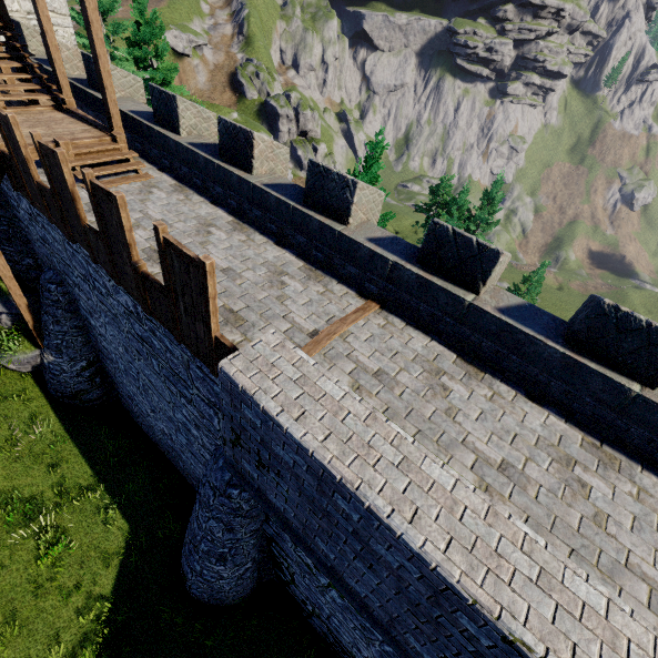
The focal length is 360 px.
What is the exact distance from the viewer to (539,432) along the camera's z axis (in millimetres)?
5775

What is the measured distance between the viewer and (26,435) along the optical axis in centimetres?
1128

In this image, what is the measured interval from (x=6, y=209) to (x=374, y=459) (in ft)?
43.8

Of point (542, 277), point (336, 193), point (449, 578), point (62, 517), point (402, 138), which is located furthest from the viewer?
point (402, 138)

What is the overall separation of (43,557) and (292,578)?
265 inches

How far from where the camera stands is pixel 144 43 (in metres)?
21.9

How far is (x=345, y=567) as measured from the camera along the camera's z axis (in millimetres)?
4694

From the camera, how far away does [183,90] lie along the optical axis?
2460 cm

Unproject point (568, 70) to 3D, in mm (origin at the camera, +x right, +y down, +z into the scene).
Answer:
(48931, -52811, 73501)

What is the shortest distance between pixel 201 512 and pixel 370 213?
7.68 m

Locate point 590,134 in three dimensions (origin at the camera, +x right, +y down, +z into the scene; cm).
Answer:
(5752, -4265, 7917)

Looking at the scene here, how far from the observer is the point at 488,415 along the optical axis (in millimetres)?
5842

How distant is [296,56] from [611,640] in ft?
268

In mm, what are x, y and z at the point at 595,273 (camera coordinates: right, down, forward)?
(53628, -11124, 72613)

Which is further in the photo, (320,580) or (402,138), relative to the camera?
(402,138)

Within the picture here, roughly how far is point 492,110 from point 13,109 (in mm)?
85730

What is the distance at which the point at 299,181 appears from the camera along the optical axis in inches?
1905

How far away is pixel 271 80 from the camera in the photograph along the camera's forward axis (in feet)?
171

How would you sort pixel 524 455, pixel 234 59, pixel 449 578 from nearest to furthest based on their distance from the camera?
pixel 449 578 → pixel 524 455 → pixel 234 59

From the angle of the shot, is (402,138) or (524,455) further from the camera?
(402,138)

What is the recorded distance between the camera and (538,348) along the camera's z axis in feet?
19.4

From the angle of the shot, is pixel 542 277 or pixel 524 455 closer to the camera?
pixel 524 455

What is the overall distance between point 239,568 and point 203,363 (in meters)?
5.78
